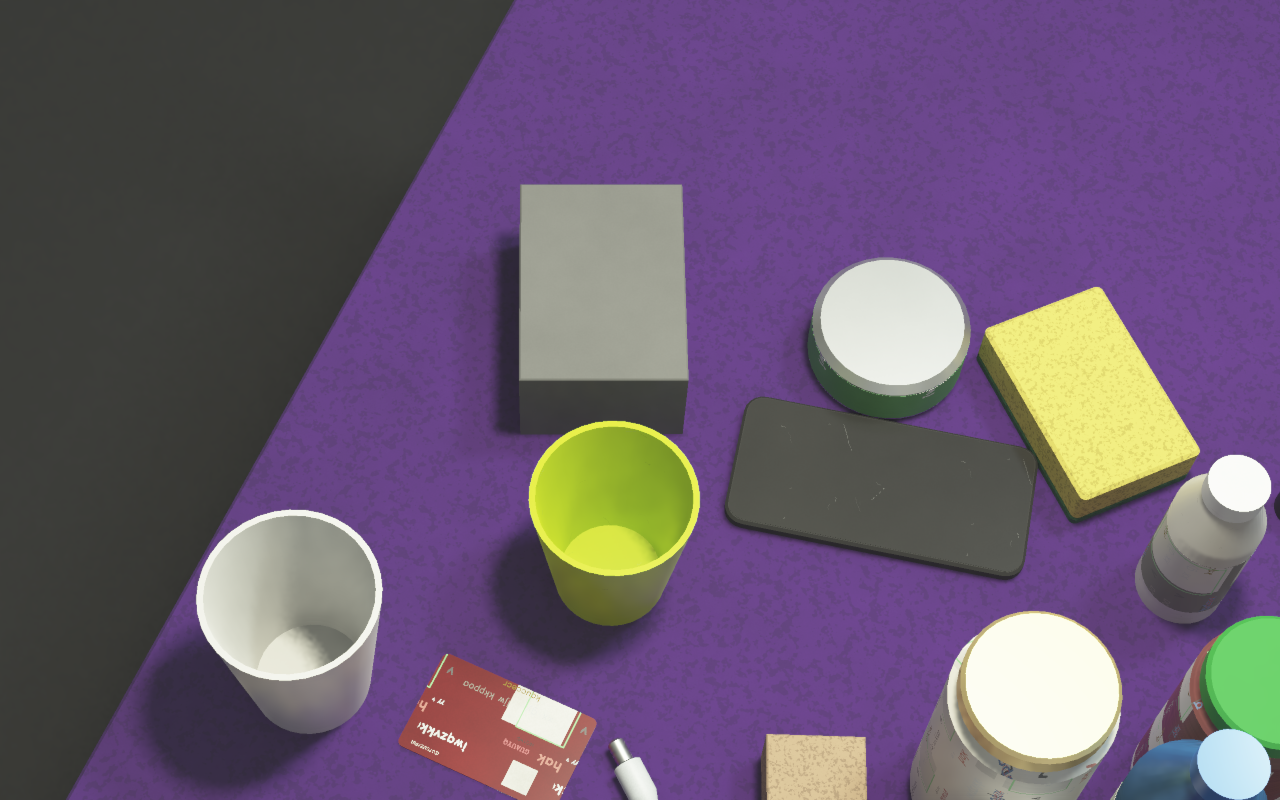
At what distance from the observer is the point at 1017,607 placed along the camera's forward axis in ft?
3.912

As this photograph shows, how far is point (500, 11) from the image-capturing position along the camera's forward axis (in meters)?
2.452

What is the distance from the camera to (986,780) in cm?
102.9

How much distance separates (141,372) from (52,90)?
0.353m

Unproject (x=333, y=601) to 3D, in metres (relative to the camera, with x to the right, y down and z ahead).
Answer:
(-0.153, 0.100, 1.146)

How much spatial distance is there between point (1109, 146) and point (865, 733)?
0.390 meters

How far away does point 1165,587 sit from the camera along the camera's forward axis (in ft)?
3.825

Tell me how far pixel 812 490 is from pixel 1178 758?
11.42 inches

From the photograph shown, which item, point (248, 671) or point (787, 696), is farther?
point (787, 696)

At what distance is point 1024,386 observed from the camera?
1216 millimetres

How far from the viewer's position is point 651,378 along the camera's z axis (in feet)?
3.861

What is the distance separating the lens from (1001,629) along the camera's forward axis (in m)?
1.026

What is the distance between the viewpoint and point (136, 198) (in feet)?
7.640

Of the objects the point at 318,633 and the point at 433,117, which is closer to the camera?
the point at 318,633

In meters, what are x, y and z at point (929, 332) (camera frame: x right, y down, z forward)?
(0.154, -0.036, 1.226)

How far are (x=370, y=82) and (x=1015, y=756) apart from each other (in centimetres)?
155.1

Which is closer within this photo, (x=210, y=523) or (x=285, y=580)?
(x=285, y=580)
